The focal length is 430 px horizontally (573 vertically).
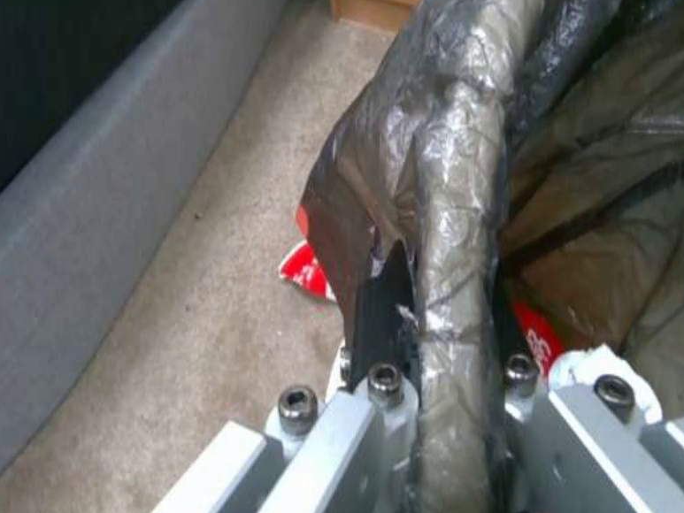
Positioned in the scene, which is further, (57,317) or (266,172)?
(266,172)

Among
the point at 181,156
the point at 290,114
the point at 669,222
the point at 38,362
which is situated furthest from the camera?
the point at 290,114

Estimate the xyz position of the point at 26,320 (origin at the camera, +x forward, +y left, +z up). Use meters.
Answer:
(0.463, 0.329, -0.051)

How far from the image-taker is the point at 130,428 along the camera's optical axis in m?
0.527

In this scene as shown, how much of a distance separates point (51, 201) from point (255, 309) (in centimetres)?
24.5

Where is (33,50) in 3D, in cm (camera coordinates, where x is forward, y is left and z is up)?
(41.3, 28.4, 14.2)

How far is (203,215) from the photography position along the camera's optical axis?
2.201 ft

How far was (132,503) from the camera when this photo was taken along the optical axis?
48.7 cm

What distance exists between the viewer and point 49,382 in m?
0.519

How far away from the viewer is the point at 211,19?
642 mm

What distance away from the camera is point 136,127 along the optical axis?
54.4cm

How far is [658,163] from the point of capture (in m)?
0.205

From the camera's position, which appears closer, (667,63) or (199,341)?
(667,63)

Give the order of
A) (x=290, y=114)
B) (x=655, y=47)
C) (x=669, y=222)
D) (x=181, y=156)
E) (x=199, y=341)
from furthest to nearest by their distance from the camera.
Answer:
(x=290, y=114), (x=181, y=156), (x=199, y=341), (x=669, y=222), (x=655, y=47)

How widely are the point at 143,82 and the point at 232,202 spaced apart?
18.4 centimetres

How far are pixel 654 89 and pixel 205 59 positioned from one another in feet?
1.964

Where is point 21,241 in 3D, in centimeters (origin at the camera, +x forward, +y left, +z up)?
(43.4, 31.2, 1.0)

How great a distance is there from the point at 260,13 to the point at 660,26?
0.726 meters

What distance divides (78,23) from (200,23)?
194mm

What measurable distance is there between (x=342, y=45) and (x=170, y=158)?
388mm

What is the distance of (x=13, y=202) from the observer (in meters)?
0.427

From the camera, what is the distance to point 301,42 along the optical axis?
855 mm

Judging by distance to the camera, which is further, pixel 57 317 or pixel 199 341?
pixel 199 341
